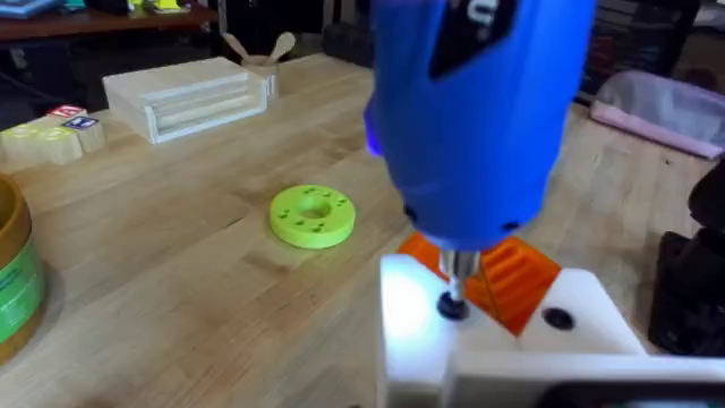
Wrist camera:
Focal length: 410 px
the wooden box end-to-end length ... 221 millimeters
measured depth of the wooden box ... 571 millimeters
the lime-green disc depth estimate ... 450 millimeters
